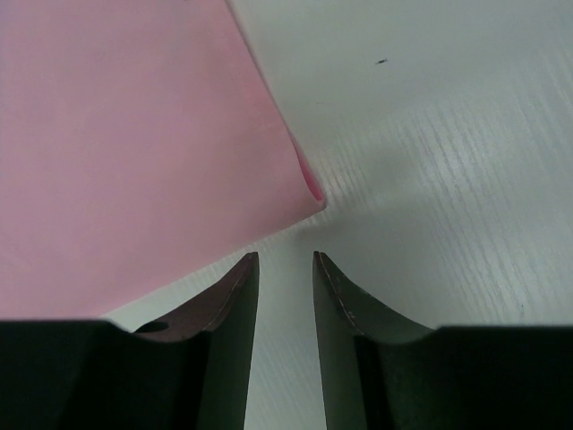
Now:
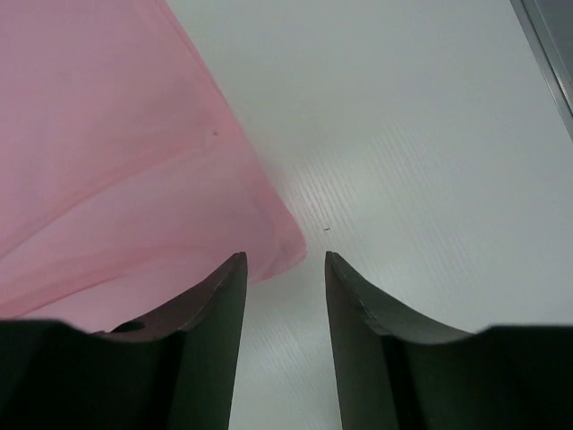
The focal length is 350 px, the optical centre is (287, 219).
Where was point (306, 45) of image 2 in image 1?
out of view
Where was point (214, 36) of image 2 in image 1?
out of view
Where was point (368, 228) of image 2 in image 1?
[455, 52]
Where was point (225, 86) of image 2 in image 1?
out of view
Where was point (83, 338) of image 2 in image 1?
on the gripper
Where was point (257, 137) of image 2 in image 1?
out of view
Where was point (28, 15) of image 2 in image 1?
out of view
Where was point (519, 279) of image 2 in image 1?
out of view
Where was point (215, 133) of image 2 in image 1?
out of view
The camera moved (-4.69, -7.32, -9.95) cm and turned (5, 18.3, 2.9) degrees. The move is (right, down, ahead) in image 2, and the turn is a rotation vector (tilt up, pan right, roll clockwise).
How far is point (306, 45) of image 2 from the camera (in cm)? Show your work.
In image 1: out of view, so can't triangulate
Depth by eye ~ 27.9 cm
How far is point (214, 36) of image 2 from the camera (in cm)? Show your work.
In image 1: out of view, so can't triangulate
Depth by eye ~ 27.6 cm
